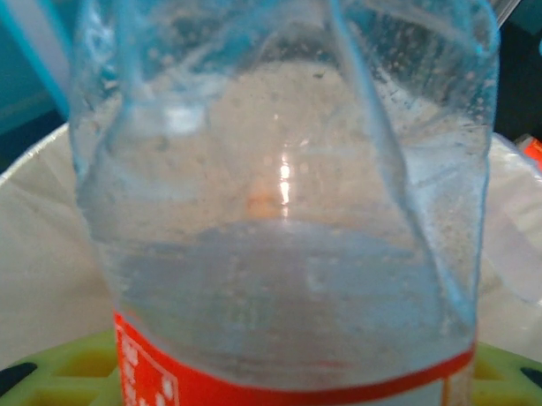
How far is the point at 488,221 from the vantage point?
184 millimetres

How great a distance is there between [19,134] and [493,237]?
240 mm

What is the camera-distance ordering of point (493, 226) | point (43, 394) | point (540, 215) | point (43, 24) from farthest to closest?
point (493, 226)
point (540, 215)
point (43, 24)
point (43, 394)

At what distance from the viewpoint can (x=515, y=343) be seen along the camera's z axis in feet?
0.572

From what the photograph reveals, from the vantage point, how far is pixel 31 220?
0.473 feet

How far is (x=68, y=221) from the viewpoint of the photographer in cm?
16.5

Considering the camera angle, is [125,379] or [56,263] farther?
[56,263]

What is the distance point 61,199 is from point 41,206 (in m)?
0.010

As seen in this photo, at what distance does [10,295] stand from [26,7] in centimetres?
11.6

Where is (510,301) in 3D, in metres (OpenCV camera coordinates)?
(0.128, 0.053, 0.182)

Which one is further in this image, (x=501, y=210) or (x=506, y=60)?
(x=506, y=60)

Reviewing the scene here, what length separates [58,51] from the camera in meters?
0.138

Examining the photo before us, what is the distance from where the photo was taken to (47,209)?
15.0 cm

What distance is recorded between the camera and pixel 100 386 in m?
0.056

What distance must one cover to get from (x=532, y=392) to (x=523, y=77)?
56.8cm

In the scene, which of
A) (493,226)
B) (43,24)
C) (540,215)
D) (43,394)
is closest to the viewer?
(43,394)

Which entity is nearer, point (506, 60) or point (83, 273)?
point (83, 273)

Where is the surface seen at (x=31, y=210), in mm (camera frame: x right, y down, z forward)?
(-100, 3, 142)

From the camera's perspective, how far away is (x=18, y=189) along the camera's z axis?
0.437 ft

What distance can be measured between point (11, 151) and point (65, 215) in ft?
0.123

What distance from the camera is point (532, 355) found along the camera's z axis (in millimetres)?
165

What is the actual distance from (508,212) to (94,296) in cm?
23.2

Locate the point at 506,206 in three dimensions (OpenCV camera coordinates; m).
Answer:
(0.119, 0.002, 0.173)
